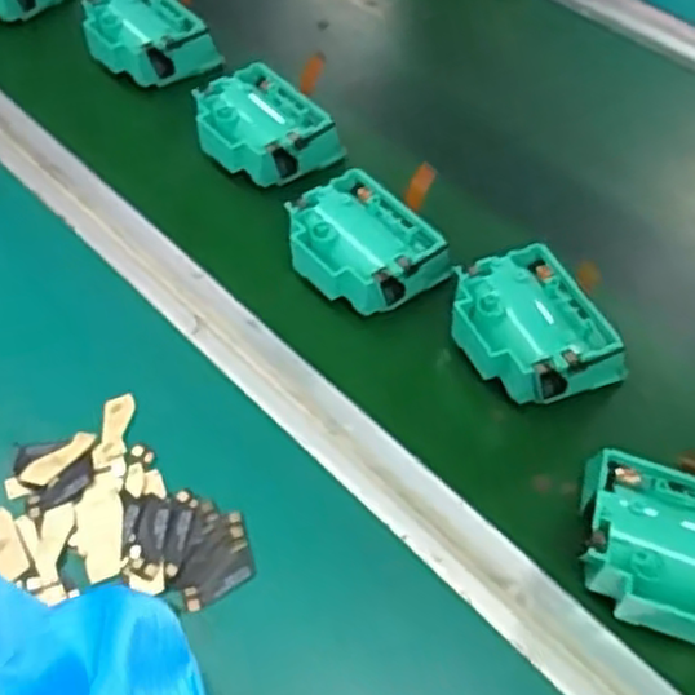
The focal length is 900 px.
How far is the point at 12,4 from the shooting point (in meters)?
0.620

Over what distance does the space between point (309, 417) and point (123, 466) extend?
9.4cm

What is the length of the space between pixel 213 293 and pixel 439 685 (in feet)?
0.744

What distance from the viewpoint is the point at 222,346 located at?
1.563 feet

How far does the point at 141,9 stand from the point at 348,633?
44.1cm

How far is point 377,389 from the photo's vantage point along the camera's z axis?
1.641ft

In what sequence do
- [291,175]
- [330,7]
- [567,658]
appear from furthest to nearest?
1. [330,7]
2. [291,175]
3. [567,658]

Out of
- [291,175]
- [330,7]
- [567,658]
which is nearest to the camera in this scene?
[567,658]

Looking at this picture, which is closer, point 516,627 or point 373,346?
point 516,627

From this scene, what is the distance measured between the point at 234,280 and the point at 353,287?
0.090 meters

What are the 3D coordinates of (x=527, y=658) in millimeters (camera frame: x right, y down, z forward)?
(73, 127, 394)

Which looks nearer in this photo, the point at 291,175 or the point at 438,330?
the point at 438,330

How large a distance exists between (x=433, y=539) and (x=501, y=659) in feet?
0.185

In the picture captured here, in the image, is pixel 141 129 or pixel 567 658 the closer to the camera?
pixel 567 658

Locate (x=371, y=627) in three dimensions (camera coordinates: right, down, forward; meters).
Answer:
(0.009, 0.122, 0.412)

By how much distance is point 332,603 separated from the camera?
1.374 feet

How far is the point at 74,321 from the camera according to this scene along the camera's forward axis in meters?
0.536

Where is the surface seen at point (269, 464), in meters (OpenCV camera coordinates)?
(-0.039, 0.057, 0.449)

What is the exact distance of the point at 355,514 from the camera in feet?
1.412

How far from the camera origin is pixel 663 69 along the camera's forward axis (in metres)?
0.674

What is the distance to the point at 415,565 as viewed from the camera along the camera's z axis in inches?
16.45

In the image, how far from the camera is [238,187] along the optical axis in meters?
0.553

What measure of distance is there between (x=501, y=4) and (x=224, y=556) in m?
0.522
